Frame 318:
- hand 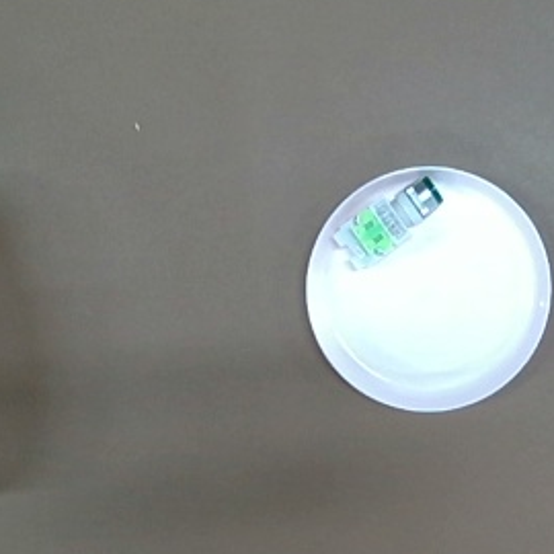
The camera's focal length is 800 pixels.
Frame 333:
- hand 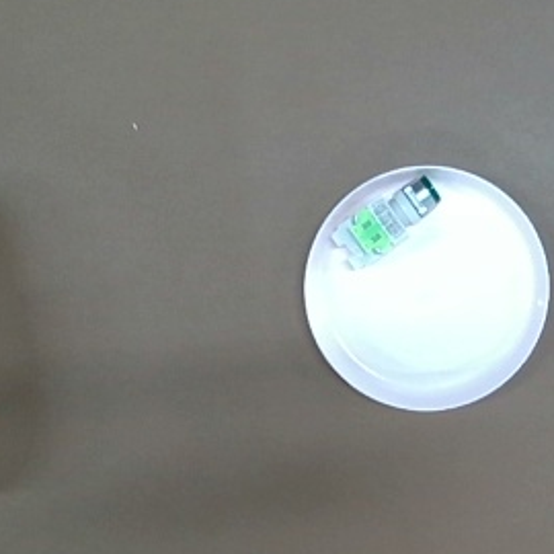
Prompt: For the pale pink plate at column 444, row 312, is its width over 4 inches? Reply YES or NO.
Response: YES

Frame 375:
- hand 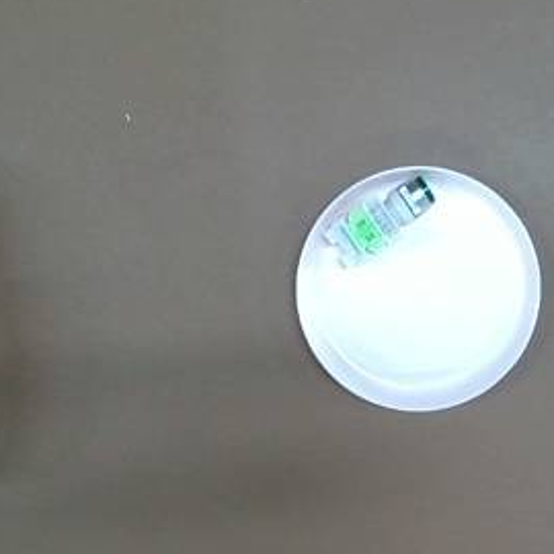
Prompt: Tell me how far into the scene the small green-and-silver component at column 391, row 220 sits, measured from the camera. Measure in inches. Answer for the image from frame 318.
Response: 22.9 inches

